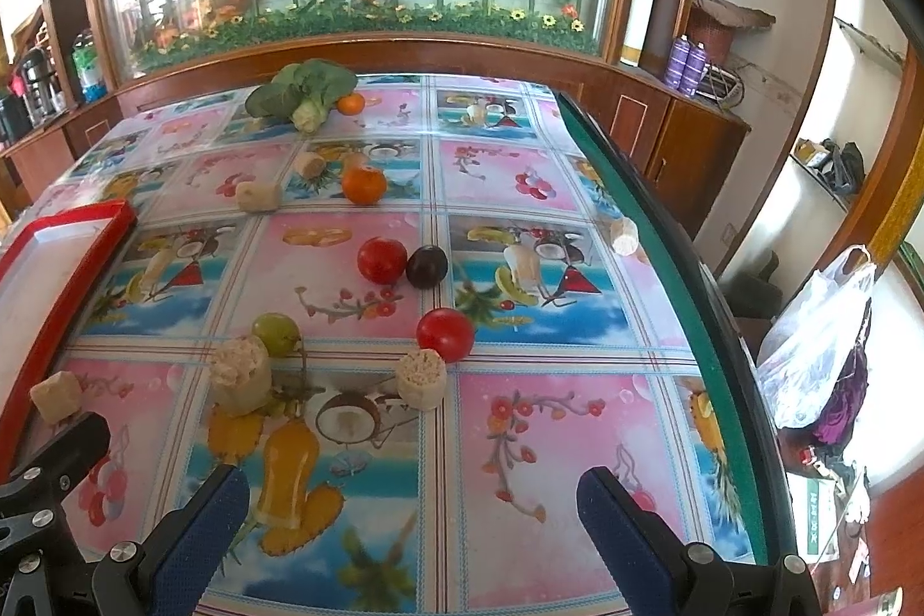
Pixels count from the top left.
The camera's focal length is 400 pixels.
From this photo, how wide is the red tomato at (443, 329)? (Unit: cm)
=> 3.0 centimeters
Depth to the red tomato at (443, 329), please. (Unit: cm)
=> 19.8 centimeters
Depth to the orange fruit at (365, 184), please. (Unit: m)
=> 0.285 meters
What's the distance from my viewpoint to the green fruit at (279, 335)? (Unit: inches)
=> 8.2 inches
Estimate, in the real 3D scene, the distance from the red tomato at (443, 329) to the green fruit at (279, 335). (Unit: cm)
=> 8.9 centimeters
